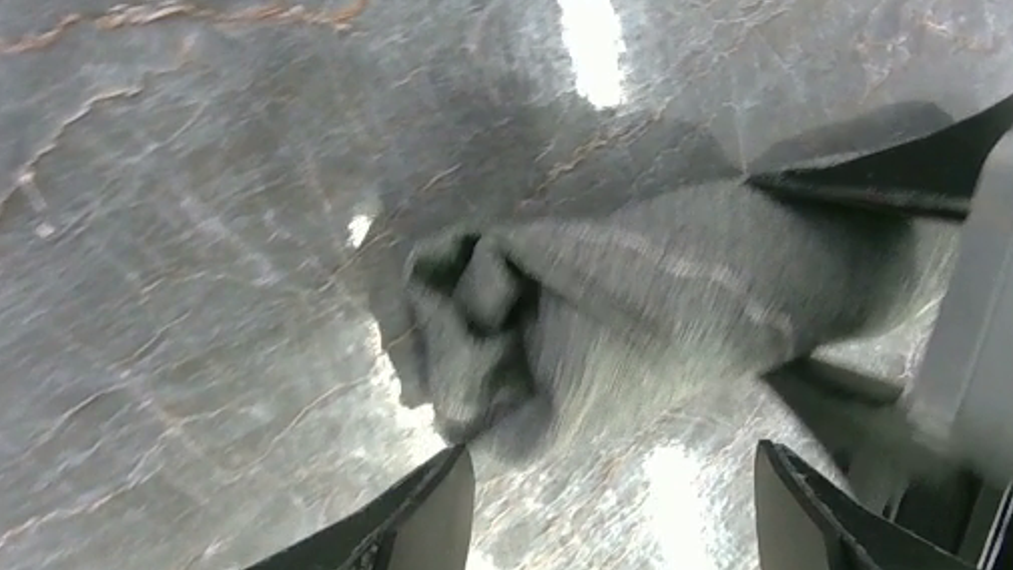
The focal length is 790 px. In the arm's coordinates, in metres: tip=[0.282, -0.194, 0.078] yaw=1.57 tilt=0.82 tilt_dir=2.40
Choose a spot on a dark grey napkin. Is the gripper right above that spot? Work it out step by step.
Dark grey napkin: at (544, 332)
Spot straight below the gripper: (485, 388)
Gap right in the image: about 0.011 m
Gap up in the image: about 0.015 m
Image right, in the arm's axes = (cos(yaw), sin(yaw)) = (cos(1.57), sin(1.57)) = (0.001, 1.000)
Image up, in the arm's axes = (-sin(yaw), cos(yaw)) = (-1.000, 0.001)
Move = gap right * image right + gap up * image up = 0.011 * (0.001, 1.000) + 0.015 * (-1.000, 0.001) = (-0.015, 0.011) m
Target = tip + move = (0.282, -0.194) + (-0.015, 0.011) = (0.267, -0.183) m
Length of the move = sqrt((-0.015)^2 + 0.011^2) = 0.019 m
Lined up (within 0.02 m)? 0.019 < 0.02, so yes
